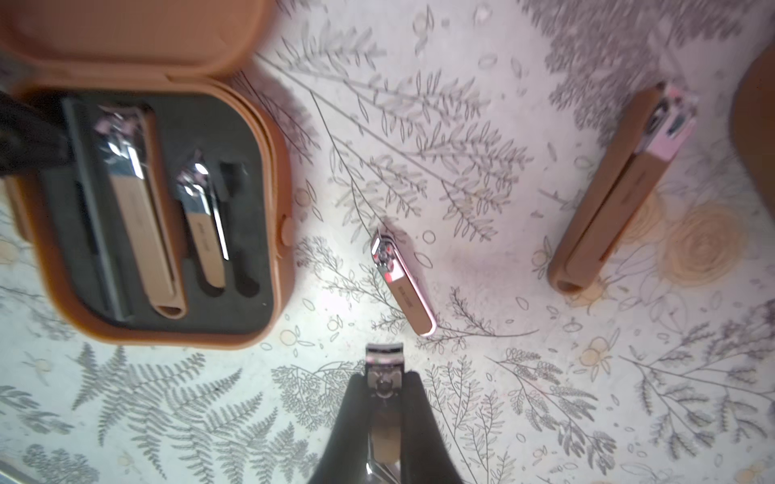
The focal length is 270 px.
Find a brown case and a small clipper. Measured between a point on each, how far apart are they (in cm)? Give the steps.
Brown case: at (149, 46), depth ≈ 10.4 cm
Small clipper: at (386, 254), depth ≈ 12.3 cm
Difference in the image plane ≈ 11.8 cm
Depth difference = 12.3 - 10.4 = 1.9 cm
Straight-line distance = √(difference in the image plane² + depth difference²) = √(11.8² + 1.9²) = 12.0 cm
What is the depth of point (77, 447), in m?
0.173
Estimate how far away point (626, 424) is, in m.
0.161
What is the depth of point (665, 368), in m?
0.151
